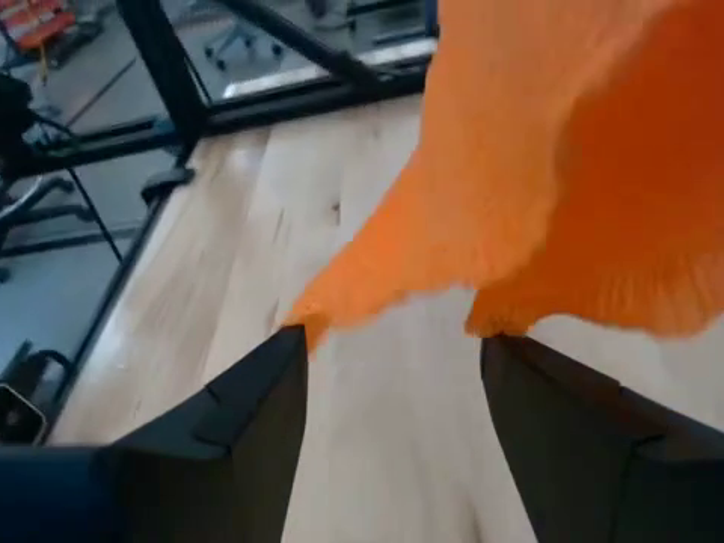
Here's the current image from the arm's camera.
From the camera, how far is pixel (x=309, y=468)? 9.9 in
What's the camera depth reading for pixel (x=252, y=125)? 23.5 in
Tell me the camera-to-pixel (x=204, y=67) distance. 124.8 in
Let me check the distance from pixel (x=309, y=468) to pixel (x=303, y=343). 7.1 in
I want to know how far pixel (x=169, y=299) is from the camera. 15.0 in
